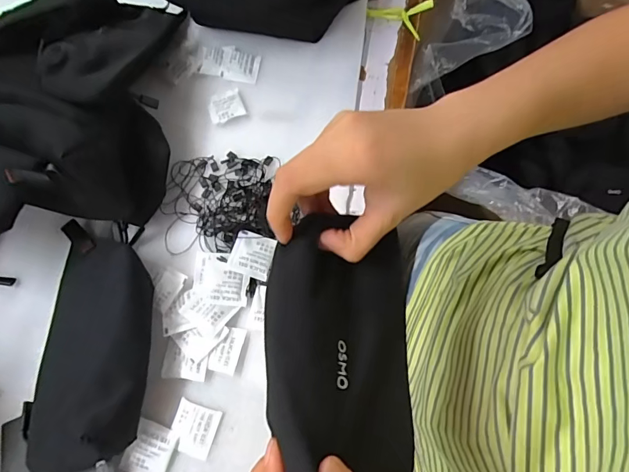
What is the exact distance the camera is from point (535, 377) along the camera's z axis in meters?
0.27

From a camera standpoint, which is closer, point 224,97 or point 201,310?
point 201,310

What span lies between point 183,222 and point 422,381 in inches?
10.86

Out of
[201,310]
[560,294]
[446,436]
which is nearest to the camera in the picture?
[560,294]

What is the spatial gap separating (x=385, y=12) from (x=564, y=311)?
0.39 metres

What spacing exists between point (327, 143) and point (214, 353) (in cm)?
23.5

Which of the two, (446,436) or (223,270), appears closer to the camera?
(446,436)

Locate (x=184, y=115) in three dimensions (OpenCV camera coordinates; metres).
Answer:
(-0.145, -0.134, 0.461)

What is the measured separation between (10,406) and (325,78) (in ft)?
1.49

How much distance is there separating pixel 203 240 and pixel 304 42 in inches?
10.20

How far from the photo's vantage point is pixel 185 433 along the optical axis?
355mm

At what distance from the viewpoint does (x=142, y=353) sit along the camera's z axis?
349 mm

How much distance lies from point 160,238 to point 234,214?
0.259ft

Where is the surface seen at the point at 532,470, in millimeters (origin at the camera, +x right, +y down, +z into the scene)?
(137, 147, 261)

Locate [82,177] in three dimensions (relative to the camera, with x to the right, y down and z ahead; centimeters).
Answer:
(-20.0, -5.1, 35.8)

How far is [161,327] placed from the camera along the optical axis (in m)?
0.38

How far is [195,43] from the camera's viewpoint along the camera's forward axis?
49.3 cm

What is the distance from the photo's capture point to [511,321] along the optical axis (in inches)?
12.47

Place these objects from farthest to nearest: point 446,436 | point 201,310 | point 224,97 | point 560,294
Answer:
1. point 224,97
2. point 201,310
3. point 446,436
4. point 560,294

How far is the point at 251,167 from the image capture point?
435 mm

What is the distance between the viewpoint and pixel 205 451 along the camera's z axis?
0.35 meters

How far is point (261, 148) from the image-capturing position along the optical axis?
448 millimetres

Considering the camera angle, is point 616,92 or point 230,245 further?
point 230,245
